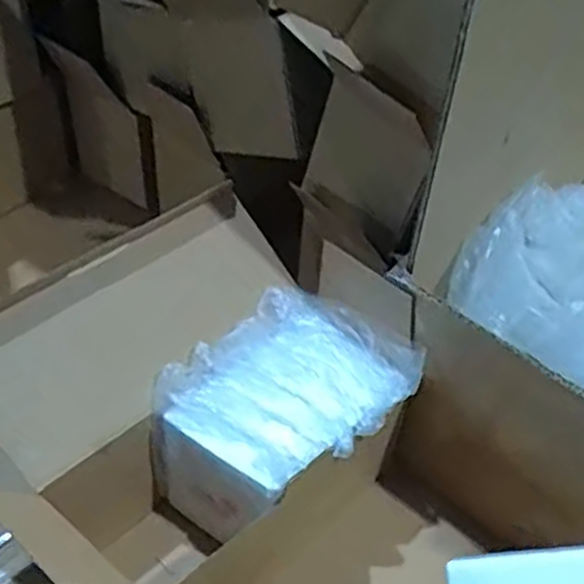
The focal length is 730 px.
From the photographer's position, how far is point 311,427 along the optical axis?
41.5 centimetres

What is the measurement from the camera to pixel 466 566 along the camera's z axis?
12.46 inches

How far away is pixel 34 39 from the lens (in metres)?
0.631

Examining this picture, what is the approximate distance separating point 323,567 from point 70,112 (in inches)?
18.03

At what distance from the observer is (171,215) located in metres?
0.463

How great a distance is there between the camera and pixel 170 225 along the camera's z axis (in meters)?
0.460

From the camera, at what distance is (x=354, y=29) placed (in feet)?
1.574

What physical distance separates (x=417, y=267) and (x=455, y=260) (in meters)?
0.046

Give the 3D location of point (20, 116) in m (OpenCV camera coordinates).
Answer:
(-0.227, -0.142, 0.654)

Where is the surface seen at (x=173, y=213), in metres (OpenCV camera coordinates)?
(-0.072, -0.045, 0.463)

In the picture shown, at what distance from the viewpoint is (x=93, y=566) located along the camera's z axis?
0.342 m

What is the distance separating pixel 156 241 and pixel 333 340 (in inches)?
4.83

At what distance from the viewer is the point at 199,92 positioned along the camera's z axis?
581 mm

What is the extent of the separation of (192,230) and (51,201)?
0.292 m

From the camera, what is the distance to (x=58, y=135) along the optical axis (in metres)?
0.690

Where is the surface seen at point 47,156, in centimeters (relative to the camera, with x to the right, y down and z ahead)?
(-21.9, -11.6, 69.1)

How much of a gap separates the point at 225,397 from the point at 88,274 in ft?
0.340
